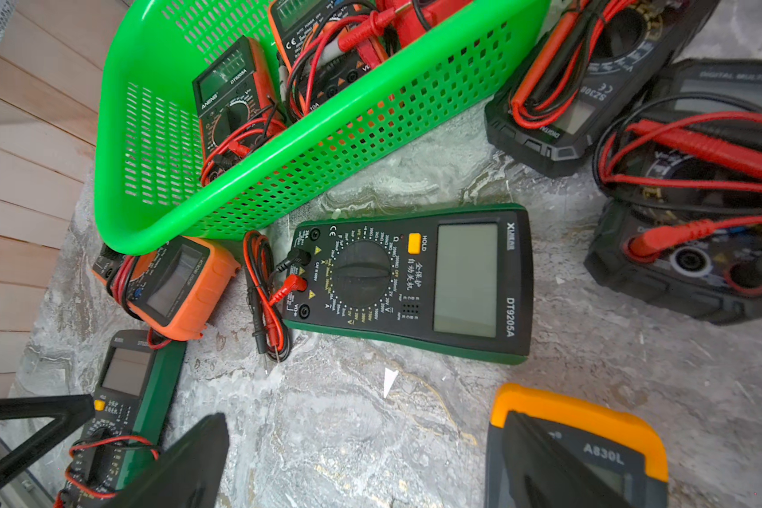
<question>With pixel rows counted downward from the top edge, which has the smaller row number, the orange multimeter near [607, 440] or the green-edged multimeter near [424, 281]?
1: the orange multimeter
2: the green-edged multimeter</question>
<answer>2: the green-edged multimeter</answer>
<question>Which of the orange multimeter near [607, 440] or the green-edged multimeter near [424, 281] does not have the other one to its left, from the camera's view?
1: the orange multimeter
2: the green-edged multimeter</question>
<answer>2: the green-edged multimeter</answer>
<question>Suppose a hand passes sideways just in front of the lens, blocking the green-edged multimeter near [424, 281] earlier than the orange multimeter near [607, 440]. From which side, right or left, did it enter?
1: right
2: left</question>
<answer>2: left</answer>
